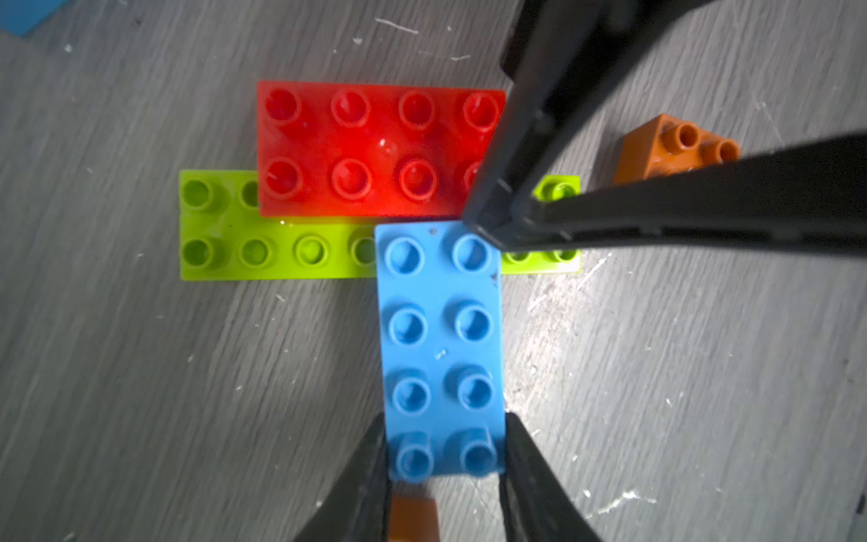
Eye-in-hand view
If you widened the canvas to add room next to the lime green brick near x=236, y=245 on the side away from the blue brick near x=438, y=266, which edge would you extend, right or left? left
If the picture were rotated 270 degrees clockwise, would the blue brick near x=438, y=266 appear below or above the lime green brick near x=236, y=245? above
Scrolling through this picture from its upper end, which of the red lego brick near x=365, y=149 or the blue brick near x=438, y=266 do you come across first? the red lego brick
